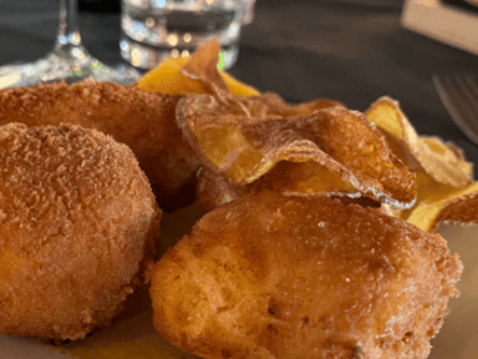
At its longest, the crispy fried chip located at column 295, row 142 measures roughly 6 cm.
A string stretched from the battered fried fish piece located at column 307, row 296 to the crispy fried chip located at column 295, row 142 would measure 4 cm.
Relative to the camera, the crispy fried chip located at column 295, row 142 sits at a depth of 22 cm.
